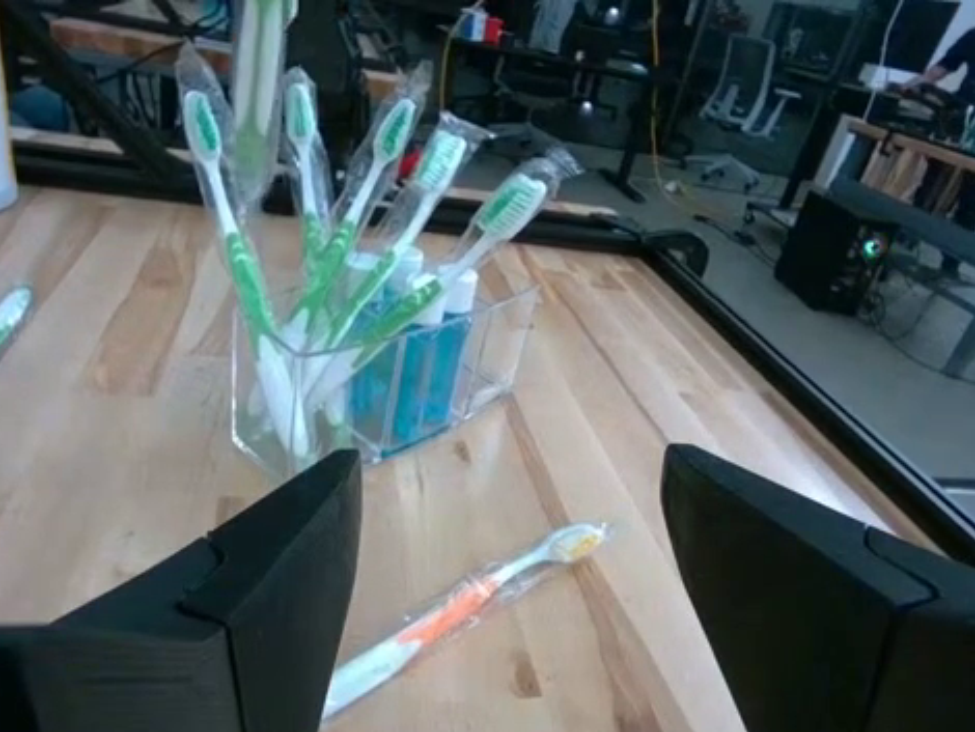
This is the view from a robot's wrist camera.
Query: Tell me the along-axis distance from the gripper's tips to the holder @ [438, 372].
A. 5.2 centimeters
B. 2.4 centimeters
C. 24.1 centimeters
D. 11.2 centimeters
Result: C. 24.1 centimeters
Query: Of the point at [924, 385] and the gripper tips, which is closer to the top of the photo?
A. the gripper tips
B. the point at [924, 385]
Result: B. the point at [924, 385]
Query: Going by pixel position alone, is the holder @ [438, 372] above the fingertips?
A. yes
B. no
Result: A. yes
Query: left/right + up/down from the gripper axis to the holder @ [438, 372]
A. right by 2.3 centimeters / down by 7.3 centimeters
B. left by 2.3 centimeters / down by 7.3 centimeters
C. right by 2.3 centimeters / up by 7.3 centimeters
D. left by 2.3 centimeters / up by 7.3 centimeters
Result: B. left by 2.3 centimeters / down by 7.3 centimeters
